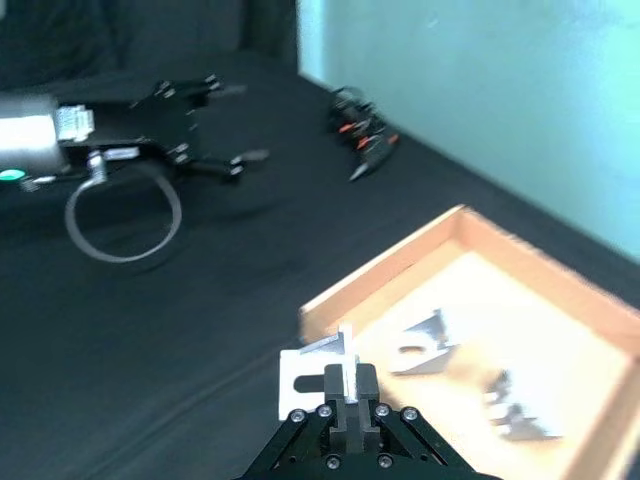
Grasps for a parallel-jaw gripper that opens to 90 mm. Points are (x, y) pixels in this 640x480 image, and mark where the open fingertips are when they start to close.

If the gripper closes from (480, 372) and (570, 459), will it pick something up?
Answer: Yes

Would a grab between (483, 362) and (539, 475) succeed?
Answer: Yes

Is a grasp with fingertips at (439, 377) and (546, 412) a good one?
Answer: No

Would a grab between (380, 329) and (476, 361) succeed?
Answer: Yes

